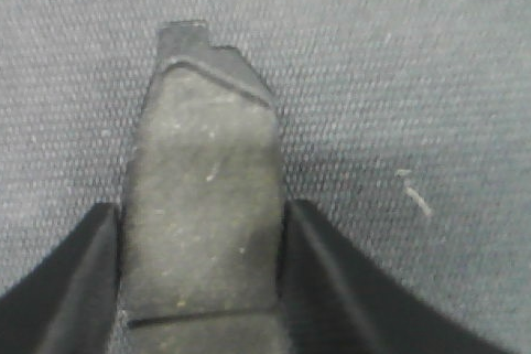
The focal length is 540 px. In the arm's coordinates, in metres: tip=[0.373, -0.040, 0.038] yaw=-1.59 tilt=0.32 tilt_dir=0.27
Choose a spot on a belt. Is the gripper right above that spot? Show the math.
Belt: pixel (207, 204)
Going straight down, the gripper lands at: (204, 237)
Error right in the image ≈ 0.001 m
Error up in the image ≈ 0.008 m
Image right, in the arm's axes = (cos(yaw), sin(yaw)) = (cos(-1.59), sin(-1.59)) = (-0.019, -1.000)
Image up, in the arm's axes = (-sin(yaw), cos(yaw)) = (1.000, -0.019)
Move = error right × image right + error up × image up = 0.001 × (-0.019, -1.000) + 0.008 × (1.000, -0.019) = (0.008, -0.001) m
Goal = tip + move = (0.373, -0.040) + (0.008, -0.001) = (0.381, -0.041) m
Length of the move = √(0.008² + (-0.001)²) = 0.008 m
Lined up (within 0.02 m)? 0.008 < 0.02, so yes
